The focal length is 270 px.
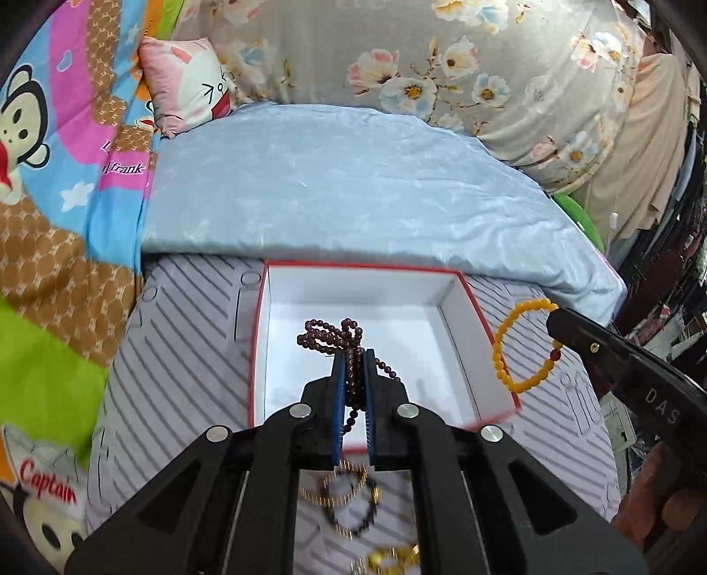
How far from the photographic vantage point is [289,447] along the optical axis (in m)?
0.06

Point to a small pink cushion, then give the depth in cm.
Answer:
(190, 84), 50.7 cm

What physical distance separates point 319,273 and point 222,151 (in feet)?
1.43

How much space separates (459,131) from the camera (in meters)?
0.96

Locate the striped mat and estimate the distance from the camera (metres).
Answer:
[185, 354], 0.242 metres

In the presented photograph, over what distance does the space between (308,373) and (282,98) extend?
39.58 inches

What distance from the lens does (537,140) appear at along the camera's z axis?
0.85 m

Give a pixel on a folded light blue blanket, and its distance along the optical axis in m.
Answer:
(353, 186), 0.479 m

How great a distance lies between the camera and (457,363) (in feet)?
0.98

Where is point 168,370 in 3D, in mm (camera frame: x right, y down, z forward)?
(-191, 86, 223)

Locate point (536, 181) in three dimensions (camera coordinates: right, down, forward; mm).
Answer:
(850, -492, 983)

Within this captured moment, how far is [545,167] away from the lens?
2.993ft

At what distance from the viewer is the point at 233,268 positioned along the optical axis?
0.34 meters

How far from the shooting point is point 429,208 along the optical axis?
481 millimetres

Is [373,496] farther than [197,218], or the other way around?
[197,218]

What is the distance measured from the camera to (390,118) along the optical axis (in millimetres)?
872

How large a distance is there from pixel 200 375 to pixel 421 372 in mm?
235

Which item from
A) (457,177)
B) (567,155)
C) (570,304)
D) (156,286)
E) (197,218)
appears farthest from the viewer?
(567,155)

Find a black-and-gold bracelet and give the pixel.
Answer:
(348, 500)

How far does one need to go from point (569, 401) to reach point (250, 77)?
124.7cm

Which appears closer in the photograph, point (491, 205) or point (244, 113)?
point (491, 205)
